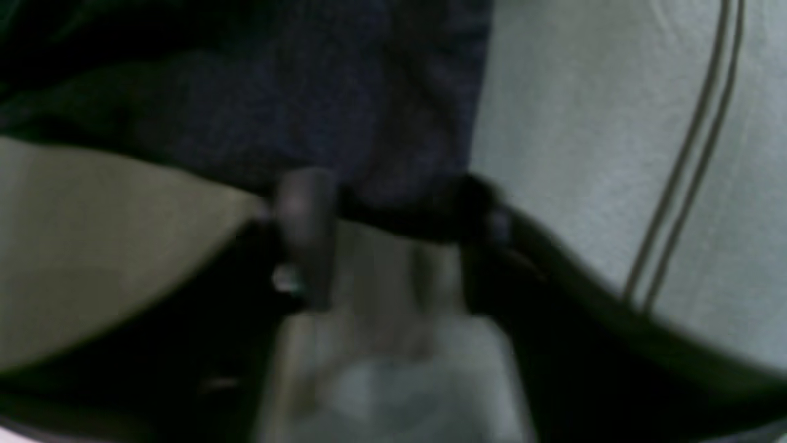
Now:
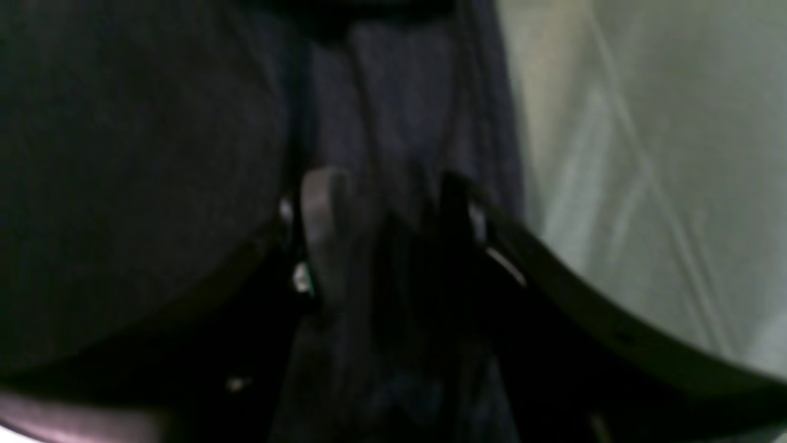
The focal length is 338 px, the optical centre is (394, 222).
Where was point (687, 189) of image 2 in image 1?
out of view
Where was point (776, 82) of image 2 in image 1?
out of view
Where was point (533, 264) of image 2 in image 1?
on the gripper
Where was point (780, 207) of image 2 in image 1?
out of view
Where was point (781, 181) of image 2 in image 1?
out of view
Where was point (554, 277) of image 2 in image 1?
on the gripper
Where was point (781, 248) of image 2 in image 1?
out of view
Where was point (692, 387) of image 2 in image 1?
on the gripper
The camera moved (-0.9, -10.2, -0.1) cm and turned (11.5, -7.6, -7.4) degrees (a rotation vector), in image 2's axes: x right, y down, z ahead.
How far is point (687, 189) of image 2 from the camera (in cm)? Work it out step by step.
Match in image 1: out of view, so can't triangulate
Depth by eye: about 11.5 cm
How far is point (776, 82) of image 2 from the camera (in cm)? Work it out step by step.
Match in image 1: out of view, so can't triangulate
Depth by eye: about 11.3 cm
